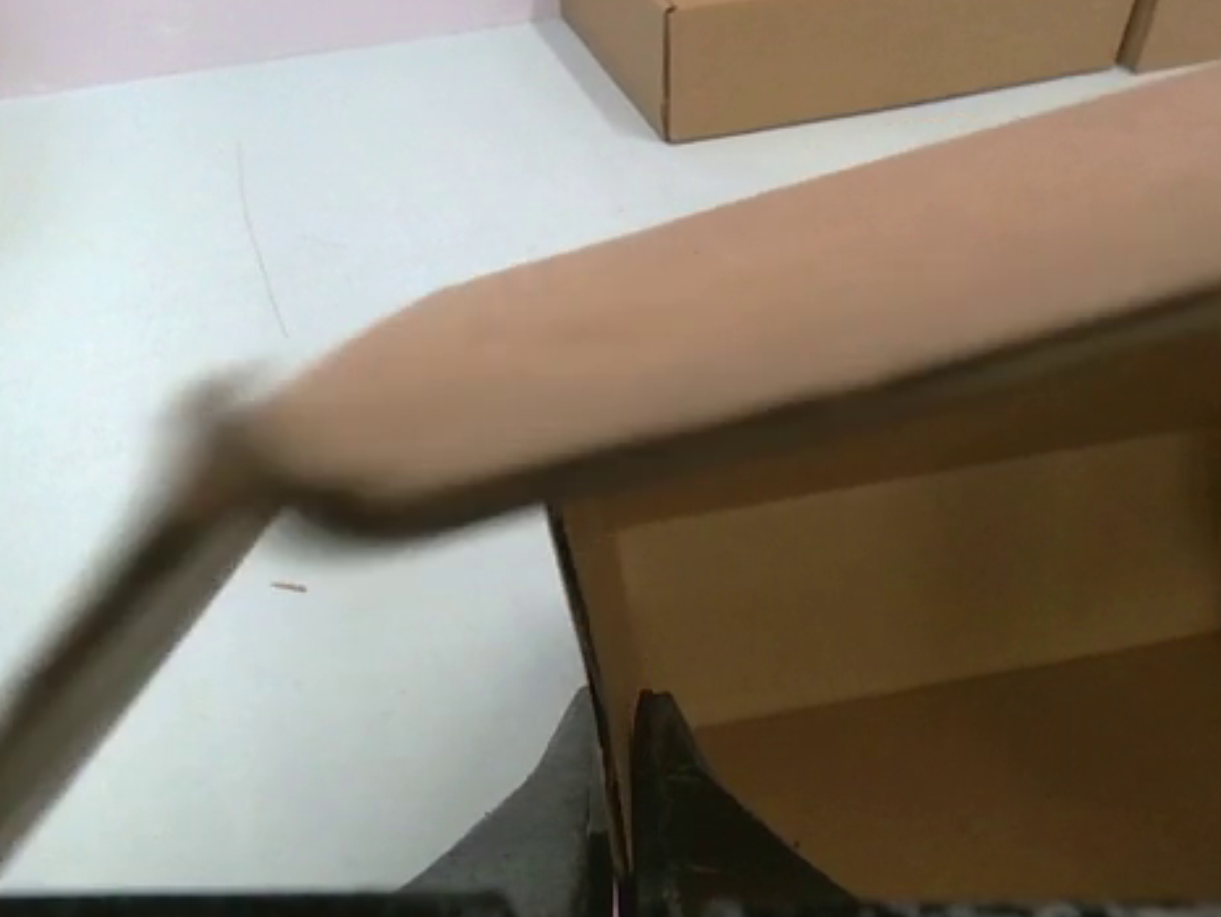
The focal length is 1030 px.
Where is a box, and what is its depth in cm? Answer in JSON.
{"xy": [716, 45], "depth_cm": 47.1}
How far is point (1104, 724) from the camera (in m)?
0.267
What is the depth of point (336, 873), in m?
0.249
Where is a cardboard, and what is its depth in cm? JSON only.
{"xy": [1203, 11], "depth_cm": 53.2}
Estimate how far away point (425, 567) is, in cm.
31.6
